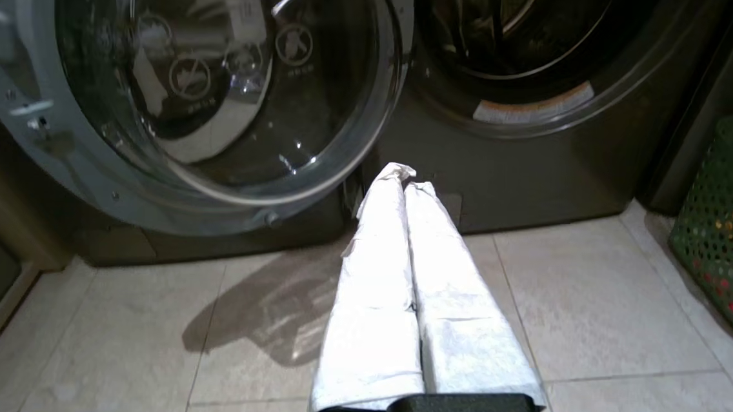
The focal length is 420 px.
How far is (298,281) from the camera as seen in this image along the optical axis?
3.247ft

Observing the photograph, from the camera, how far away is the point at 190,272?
3.362 feet

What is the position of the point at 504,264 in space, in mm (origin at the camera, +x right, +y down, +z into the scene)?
(327, 138, 985)

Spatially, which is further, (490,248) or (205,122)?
(490,248)

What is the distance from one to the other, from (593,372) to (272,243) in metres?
0.745

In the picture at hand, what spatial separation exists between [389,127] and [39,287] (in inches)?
37.21

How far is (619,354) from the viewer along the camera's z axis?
2.631 ft

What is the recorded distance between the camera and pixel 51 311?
0.958 meters

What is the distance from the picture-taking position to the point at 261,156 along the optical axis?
0.856 m

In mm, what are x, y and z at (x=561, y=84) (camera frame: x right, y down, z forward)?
(391, -245, 840)

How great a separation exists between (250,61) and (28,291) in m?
0.836

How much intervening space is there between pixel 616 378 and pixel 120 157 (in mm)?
891

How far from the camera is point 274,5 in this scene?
0.661m

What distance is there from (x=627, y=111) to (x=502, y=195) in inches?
11.83

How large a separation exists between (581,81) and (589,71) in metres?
0.023

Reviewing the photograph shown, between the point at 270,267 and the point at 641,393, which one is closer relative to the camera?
the point at 641,393

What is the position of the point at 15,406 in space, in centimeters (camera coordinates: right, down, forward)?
(-69.6, 39.8, 80.5)

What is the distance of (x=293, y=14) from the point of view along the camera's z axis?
2.233 feet

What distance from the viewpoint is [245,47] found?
2.277 ft

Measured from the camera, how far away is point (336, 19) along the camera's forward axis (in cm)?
69.0

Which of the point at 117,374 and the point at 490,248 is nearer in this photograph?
the point at 117,374
